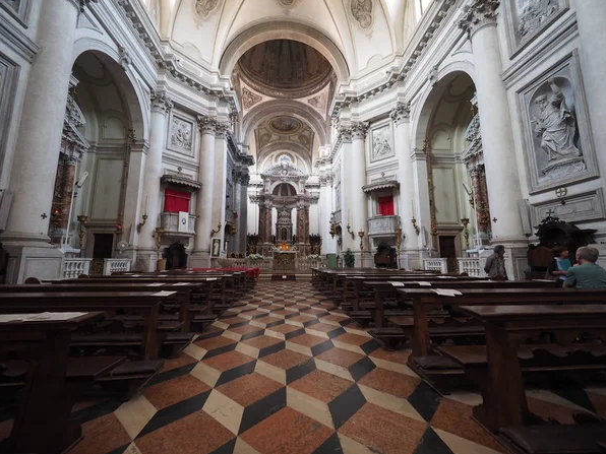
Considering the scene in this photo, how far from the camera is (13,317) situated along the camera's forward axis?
3.90 feet

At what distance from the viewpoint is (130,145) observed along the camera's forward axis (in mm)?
8938

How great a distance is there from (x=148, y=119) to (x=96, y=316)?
1054 cm

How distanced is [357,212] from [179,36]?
11018mm

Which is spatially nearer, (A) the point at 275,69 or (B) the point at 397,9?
(B) the point at 397,9

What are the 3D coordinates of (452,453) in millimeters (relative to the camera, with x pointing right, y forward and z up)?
(718, 1182, -1085)

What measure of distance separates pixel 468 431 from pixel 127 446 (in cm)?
176

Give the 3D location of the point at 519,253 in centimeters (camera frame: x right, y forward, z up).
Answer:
(442, 504, -54)

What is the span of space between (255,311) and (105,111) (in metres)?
9.84

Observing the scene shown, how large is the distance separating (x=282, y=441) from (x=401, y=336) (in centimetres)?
159

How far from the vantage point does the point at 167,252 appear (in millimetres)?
9917

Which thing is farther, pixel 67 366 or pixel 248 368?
pixel 248 368

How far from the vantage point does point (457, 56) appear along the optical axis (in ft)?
24.1

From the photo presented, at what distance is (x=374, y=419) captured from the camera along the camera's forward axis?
1.44 meters

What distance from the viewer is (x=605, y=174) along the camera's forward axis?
12.6ft

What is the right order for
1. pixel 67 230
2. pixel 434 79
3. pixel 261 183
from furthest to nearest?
pixel 261 183 > pixel 434 79 > pixel 67 230

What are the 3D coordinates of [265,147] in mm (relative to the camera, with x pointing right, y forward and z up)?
(-3934, 26103, 8420)

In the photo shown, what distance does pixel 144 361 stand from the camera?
1.89 meters

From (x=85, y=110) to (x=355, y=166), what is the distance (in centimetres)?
1098

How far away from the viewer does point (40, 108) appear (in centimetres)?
464

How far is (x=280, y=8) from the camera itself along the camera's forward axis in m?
12.7

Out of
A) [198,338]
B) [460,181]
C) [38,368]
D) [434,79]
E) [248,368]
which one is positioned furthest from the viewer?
[460,181]

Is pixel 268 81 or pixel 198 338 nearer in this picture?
pixel 198 338
